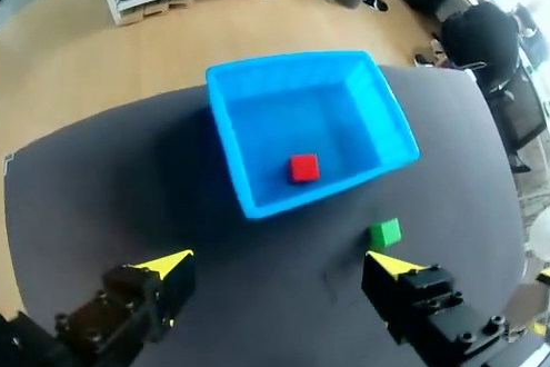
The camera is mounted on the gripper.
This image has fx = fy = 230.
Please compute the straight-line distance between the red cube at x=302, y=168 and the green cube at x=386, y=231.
136mm

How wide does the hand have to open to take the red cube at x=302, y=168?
35mm

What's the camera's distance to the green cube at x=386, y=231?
269mm

